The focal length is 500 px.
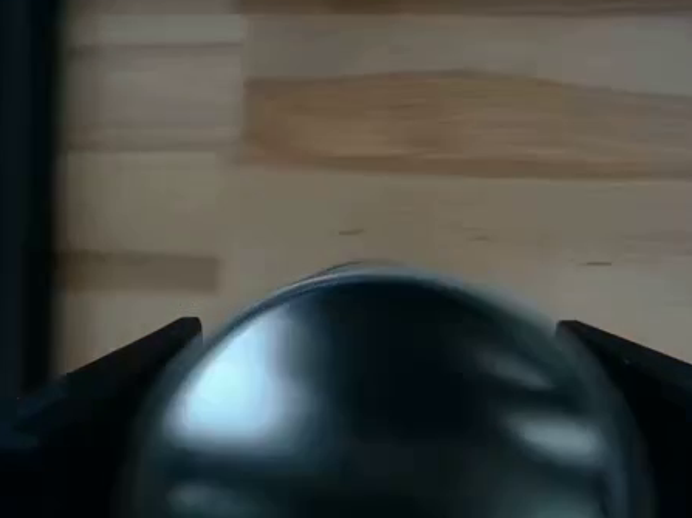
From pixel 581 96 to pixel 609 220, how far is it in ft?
0.125

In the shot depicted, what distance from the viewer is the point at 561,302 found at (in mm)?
152

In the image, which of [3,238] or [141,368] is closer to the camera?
[141,368]

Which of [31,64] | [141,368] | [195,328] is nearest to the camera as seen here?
[141,368]

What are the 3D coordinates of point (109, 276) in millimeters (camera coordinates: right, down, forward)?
(-75, 5, 156)

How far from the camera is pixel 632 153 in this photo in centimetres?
15.0

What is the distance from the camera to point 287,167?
15.4 cm

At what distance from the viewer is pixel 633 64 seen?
14.9cm

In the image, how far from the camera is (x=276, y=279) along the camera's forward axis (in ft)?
0.507

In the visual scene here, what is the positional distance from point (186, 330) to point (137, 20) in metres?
0.110

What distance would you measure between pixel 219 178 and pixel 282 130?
25mm

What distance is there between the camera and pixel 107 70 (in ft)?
0.508

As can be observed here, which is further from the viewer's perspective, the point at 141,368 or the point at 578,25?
the point at 578,25

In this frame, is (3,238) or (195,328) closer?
(195,328)

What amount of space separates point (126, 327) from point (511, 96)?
13.9cm

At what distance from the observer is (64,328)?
15.7cm

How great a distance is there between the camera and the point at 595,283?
0.151 metres

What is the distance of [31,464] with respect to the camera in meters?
0.055

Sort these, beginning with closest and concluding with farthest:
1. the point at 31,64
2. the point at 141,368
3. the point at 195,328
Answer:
the point at 141,368
the point at 195,328
the point at 31,64

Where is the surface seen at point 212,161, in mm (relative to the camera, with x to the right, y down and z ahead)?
(-41, -30, 154)

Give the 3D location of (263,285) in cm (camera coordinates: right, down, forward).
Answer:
(-2.5, 0.8, 15.5)

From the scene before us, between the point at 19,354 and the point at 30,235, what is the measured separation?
0.117ft

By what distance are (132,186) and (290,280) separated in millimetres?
58
